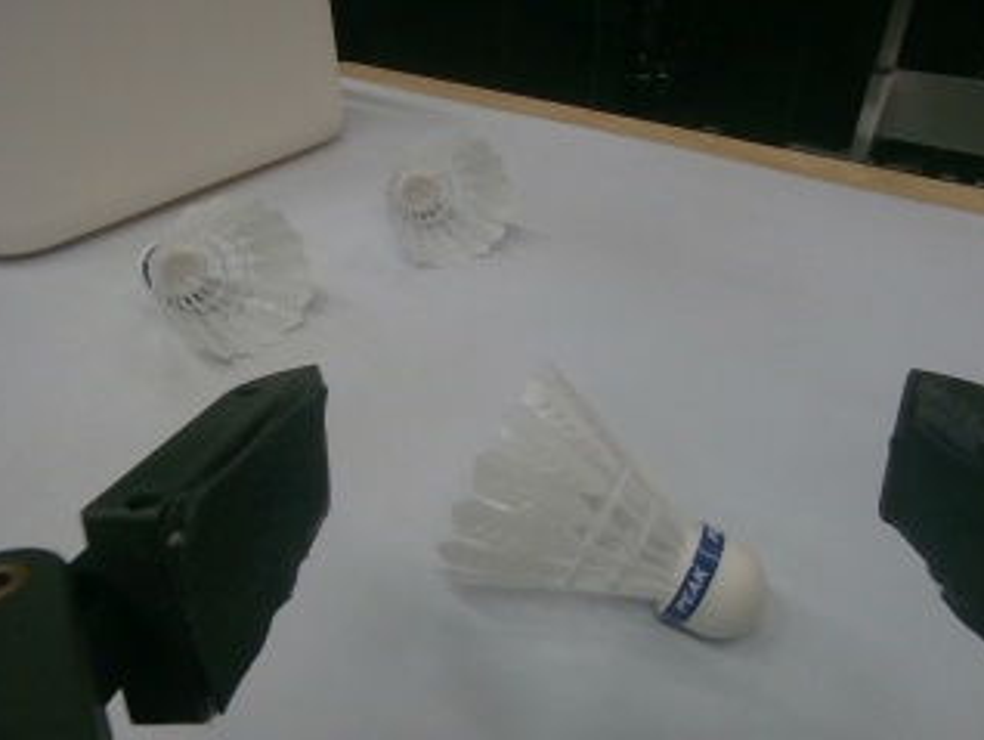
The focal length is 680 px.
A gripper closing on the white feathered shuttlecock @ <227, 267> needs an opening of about sixty millimetres.
